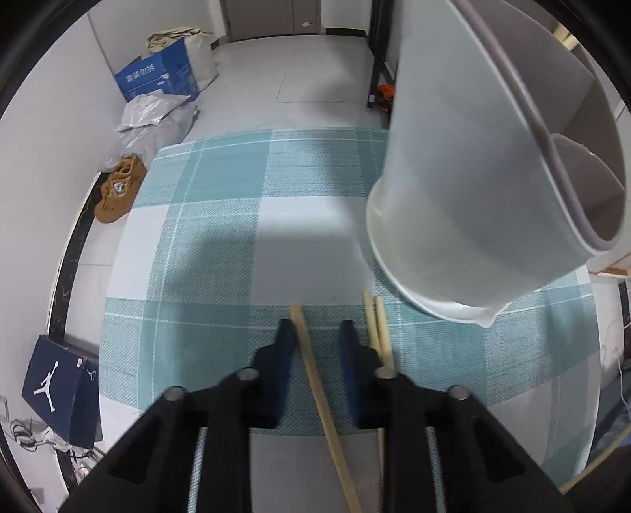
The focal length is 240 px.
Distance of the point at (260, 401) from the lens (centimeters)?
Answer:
7.0 cm
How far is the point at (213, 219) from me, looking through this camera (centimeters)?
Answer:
15.5 cm
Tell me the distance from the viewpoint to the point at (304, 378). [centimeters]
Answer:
12.0 cm
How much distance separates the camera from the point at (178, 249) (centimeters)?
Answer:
14.7 cm
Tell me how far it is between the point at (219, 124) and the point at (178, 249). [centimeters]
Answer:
93.8 cm
